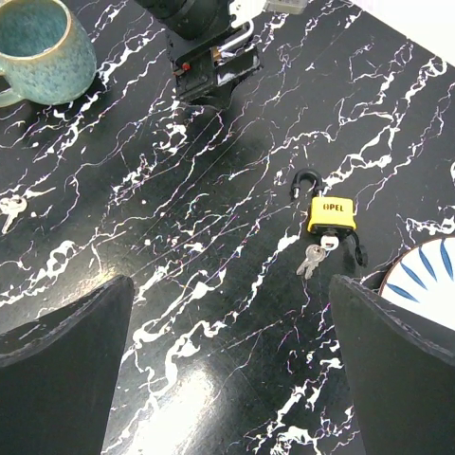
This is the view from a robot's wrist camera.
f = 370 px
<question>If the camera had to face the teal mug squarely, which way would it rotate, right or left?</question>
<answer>left</answer>
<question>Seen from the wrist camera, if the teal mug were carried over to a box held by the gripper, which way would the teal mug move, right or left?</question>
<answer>right</answer>
